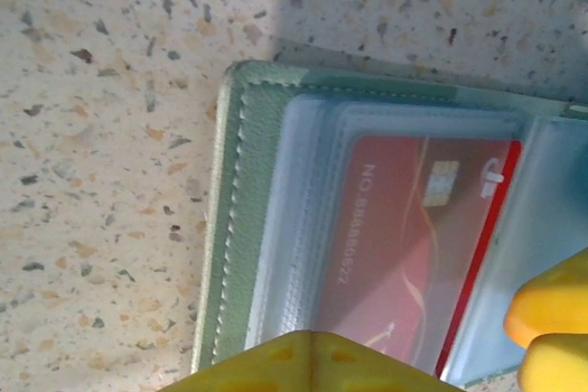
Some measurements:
**Question:** Mirror this picture across its vertical midline: is the red credit card at 421,202 now left or right of centre?
**Answer:** left

**Question:** Should the camera pan right to bring the red credit card at 421,202 to the centre of the shot?
**Answer:** yes

